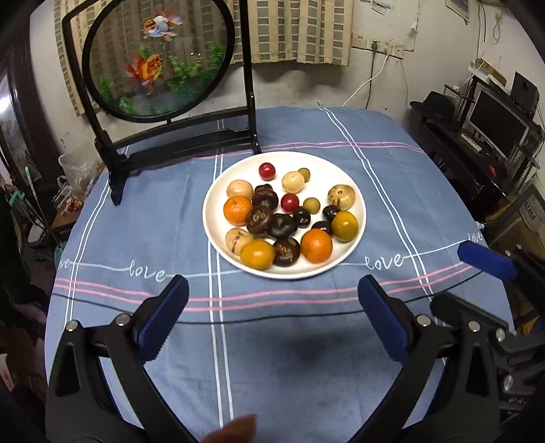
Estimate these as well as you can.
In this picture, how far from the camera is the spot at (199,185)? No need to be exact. 39 cm
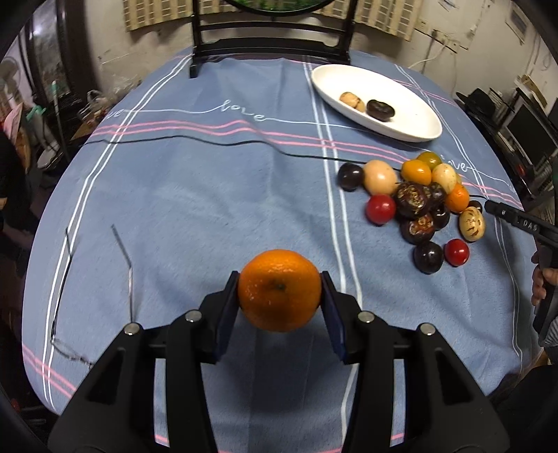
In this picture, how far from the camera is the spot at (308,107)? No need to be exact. 29 cm
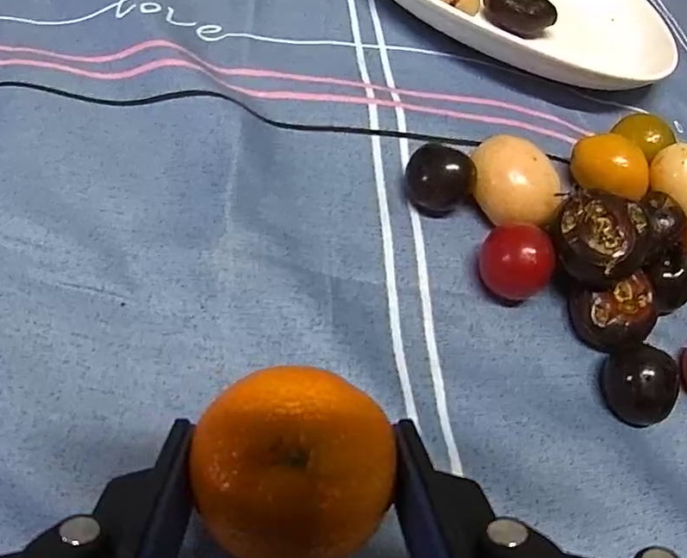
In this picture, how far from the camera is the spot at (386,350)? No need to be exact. 19 cm
